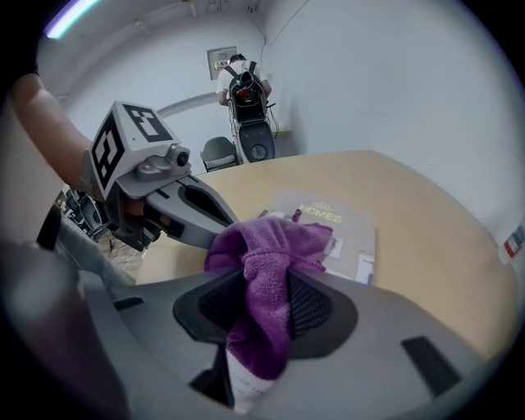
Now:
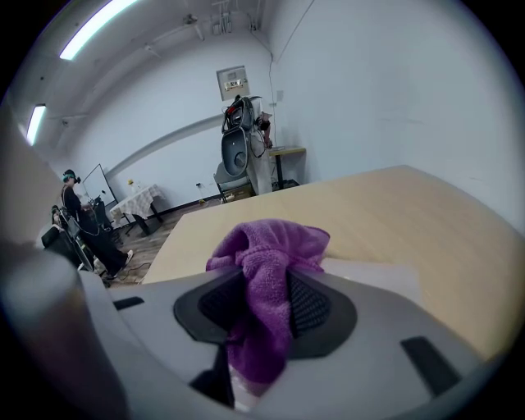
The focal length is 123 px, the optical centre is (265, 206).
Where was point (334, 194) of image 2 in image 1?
[305, 162]
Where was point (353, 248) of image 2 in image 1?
[310, 188]
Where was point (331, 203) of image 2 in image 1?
[301, 167]
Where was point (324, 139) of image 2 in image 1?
[308, 123]
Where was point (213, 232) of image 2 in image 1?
[216, 184]
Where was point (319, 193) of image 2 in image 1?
[294, 161]
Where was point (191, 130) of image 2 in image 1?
[178, 108]
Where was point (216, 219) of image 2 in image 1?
[216, 177]
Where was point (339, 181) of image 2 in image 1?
[311, 155]
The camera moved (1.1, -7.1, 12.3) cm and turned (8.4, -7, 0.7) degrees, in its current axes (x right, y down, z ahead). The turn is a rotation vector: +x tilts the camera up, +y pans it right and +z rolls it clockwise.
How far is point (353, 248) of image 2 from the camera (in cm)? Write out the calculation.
Same point in image 1: (310, 188)
Lens distortion: too large to triangulate
Estimated depth ≈ 16.3 cm
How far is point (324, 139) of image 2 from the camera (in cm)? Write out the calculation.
Same point in image 1: (308, 123)
Lens distortion: too large to triangulate
Estimated depth ≈ 104.0 cm
